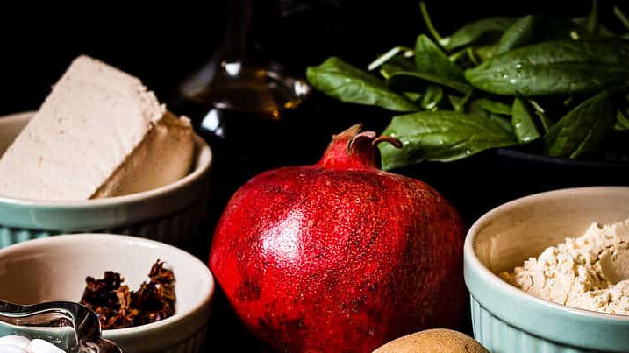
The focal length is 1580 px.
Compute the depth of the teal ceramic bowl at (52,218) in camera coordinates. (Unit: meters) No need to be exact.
0.66 m
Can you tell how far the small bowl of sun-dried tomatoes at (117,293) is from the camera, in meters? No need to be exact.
0.63 m
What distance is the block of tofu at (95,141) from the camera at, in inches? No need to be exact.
27 in
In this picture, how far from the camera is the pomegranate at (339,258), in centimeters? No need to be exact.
62 cm
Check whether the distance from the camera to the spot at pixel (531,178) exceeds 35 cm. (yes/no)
yes
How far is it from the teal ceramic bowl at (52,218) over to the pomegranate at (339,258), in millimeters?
127 mm
